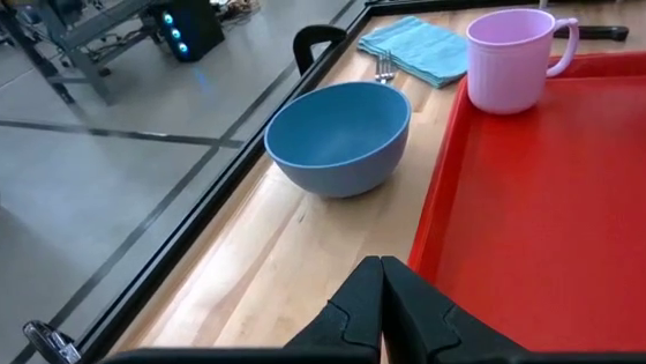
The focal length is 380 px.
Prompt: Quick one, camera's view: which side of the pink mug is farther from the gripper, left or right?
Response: right

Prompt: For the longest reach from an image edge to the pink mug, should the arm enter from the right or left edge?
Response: left

